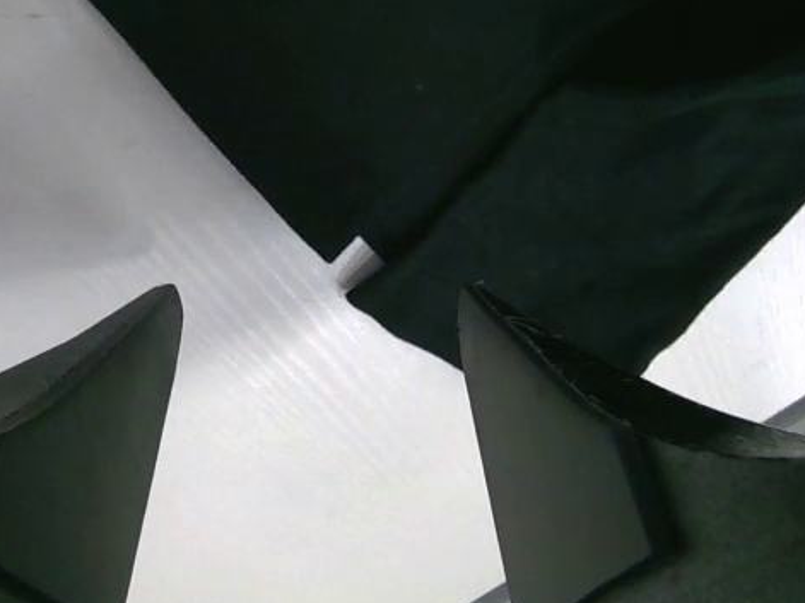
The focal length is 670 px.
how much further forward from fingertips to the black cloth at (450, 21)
4.7cm.

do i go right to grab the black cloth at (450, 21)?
Yes.

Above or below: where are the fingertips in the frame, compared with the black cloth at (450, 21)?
Below.

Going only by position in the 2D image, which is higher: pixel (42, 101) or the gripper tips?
Pixel (42, 101).

